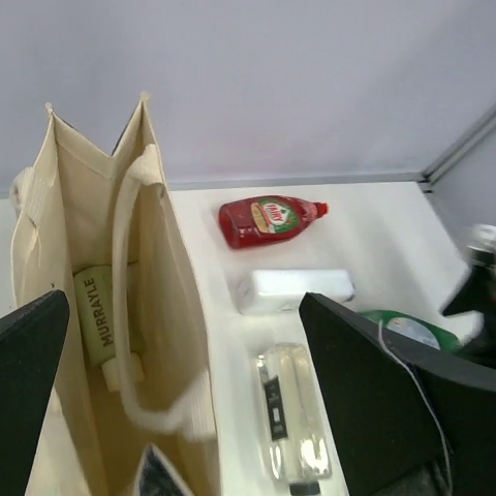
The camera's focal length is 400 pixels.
(1) Which direction and how far sideways to align the fingertips with the olive bottle at (100, 322)?
Solution: left 11.2 cm
